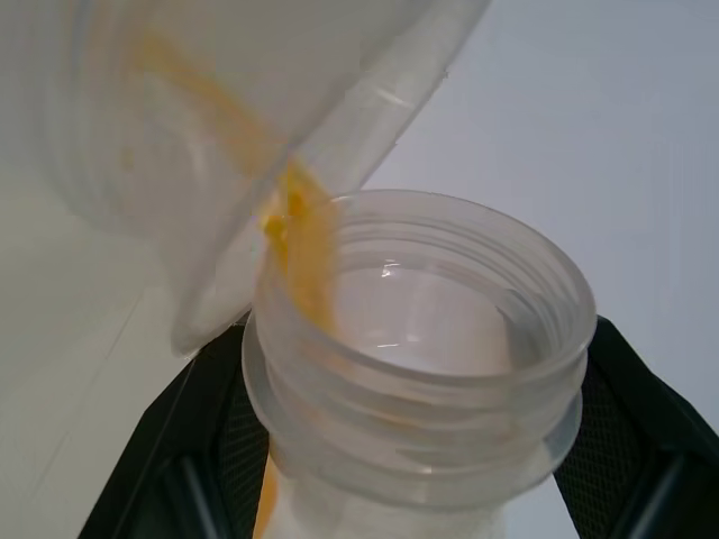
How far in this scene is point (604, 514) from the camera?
0.225 ft

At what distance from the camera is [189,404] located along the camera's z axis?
0.215ft

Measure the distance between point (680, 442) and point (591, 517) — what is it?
0.065 feet

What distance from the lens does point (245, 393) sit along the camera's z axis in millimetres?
69

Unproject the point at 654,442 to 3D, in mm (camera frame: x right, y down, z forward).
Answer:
(42, 25, 62)

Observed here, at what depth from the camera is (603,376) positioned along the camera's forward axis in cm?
7.2

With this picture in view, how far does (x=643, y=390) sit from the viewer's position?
6.9 centimetres

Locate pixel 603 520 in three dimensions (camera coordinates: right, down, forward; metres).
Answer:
(0.039, 0.039, 0.068)

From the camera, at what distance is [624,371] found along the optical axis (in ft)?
0.237

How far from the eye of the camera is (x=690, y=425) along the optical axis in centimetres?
6.4

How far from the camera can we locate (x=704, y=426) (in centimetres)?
6.5

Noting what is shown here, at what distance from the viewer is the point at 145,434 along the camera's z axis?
6.4cm

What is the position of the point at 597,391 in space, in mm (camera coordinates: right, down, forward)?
(41, 20, 73)
